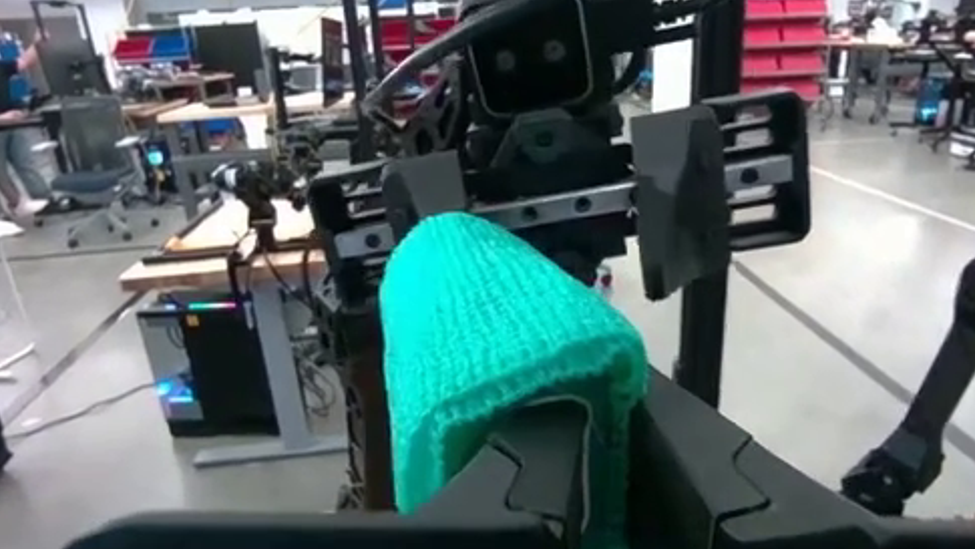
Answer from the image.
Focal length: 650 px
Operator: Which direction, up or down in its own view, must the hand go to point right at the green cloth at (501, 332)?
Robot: Up.
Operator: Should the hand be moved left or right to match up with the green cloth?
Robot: Left.
